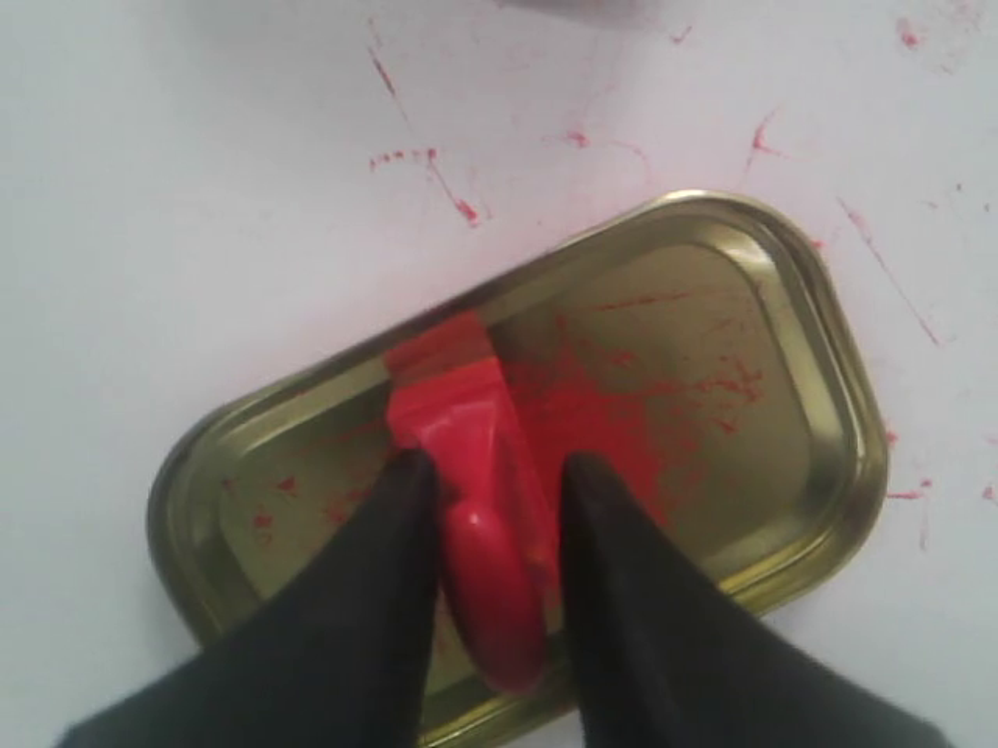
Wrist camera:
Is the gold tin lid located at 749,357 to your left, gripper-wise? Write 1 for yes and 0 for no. 0
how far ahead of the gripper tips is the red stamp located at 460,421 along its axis 1.2 centimeters ahead.
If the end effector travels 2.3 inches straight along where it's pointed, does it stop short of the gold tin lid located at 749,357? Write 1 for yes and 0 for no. 0
